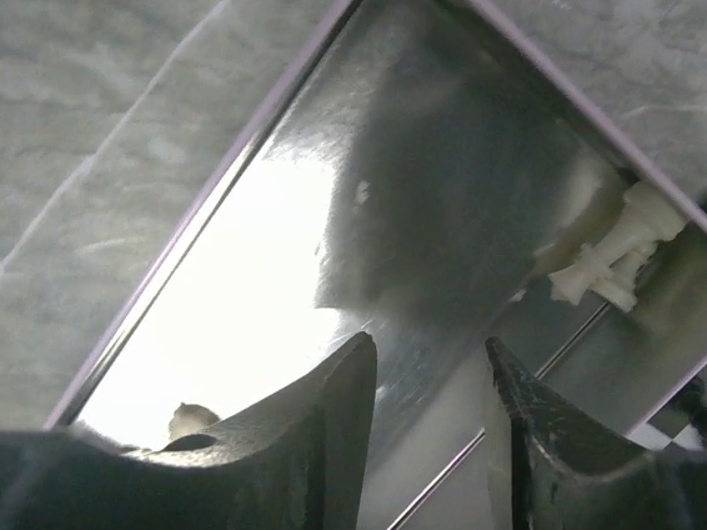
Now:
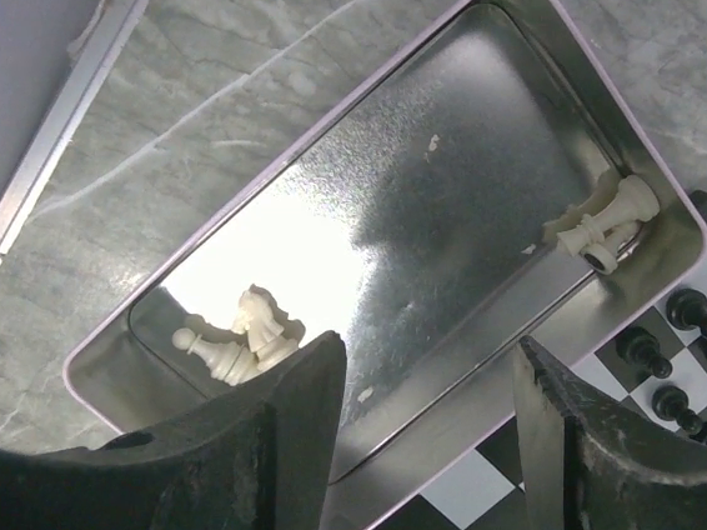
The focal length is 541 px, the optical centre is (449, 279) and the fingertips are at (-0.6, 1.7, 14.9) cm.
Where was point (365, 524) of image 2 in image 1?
out of view
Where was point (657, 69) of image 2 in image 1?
[657, 21]
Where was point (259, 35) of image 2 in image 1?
[88, 99]
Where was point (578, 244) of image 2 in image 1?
[579, 287]
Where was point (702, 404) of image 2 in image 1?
out of view
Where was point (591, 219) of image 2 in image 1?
[591, 251]
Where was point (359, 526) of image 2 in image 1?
out of view
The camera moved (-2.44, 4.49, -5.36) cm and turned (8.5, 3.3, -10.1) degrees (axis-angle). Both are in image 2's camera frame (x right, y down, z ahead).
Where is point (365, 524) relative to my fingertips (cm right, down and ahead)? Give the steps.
Same point in image 1: out of view, so can't triangulate
Depth ≈ 22.7 cm
Right of the camera = (x - centre x) × depth / focal length = (365 - 449) × 22.7 / 541 = -3.5 cm
Down from the camera = (y - centre y) × depth / focal length = (524 - 279) × 22.7 / 541 = 10.3 cm
Offset = (right, down, depth) - fingertips = (-3.5, 10.3, 22.7) - (-0.6, 1.7, 14.9) = (-2.9, 8.6, 7.8) cm
Would the fingertips close on that exact spot? no
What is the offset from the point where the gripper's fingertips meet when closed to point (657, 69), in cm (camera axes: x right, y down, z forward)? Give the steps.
Same point in image 1: (657, 21)
Lens distortion: small
Corrected for the turn = (657, 21) rotated by (-8.5, -3.3, 10.1) degrees = (644, 152)
Shift in y = 152 - 69 = 83 px
Pixels from centre = 152 - 279 = -127 px
Depth = (focal length × move down - pixels from centre × move ahead) / shift = (541 × 4.49 - (-127) × (-5.36)) / 83 = (2429.09 - 680.72) / 83 = 1748.37 / 83 = 21.1 cm
Right of the camera = (x - centre x) × depth / focal length = (657 - 449) × 21.1 / 541 = 8.1 cm
Down from the camera = (y - centre y) × depth / focal length = (69 - 279) × 21.1 / 541 = -8.2 cm
Offset = (right, down, depth) - fingertips = (8.1, -8.2, 21.1) - (-0.6, 1.7, 14.9) = (8.7, -9.9, 6.2) cm
Would the fingertips close on that exact spot? no
